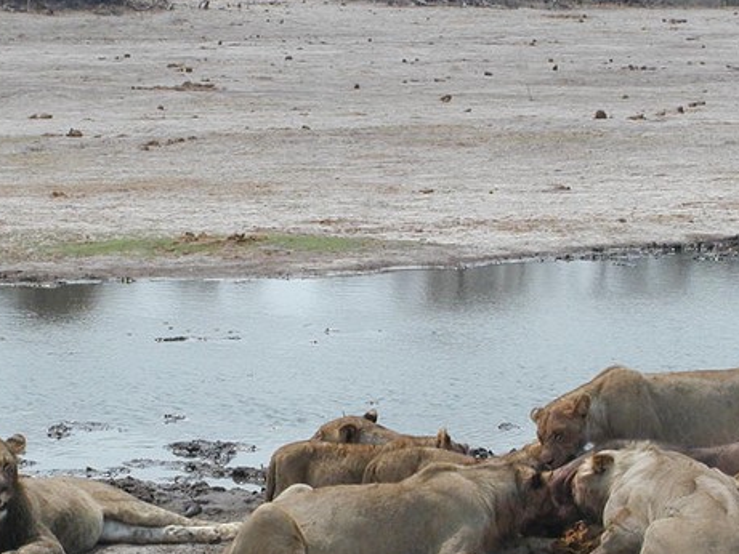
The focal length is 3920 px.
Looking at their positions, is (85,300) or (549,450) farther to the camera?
(85,300)

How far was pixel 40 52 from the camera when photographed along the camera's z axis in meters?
58.3

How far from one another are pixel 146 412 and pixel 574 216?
609 inches

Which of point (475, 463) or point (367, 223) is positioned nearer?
point (475, 463)

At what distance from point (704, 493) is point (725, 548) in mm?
630

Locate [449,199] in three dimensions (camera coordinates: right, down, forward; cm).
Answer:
(79, -77, 3884)

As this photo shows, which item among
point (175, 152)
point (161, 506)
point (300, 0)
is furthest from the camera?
point (300, 0)

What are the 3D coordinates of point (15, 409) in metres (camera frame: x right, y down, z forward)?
(-2.00, 0.75, 22.13)

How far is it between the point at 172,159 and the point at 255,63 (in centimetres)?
1400

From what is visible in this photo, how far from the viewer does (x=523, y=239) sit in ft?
114

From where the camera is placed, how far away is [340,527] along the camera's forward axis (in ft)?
50.4

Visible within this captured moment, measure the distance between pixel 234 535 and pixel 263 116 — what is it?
108ft

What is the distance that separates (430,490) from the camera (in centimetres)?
1548

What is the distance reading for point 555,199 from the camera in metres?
38.9

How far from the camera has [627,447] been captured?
54.8ft

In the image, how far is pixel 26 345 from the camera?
25.7 metres

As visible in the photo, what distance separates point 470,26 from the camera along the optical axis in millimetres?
67548

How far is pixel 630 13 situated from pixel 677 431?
56.9 m

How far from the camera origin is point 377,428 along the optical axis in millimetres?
18188

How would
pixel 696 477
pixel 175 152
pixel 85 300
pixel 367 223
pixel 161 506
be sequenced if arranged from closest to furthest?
pixel 696 477, pixel 161 506, pixel 85 300, pixel 367 223, pixel 175 152

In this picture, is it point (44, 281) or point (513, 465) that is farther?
point (44, 281)

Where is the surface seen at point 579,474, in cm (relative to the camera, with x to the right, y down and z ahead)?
(85, 80, 1583)

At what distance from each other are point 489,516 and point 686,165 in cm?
2764
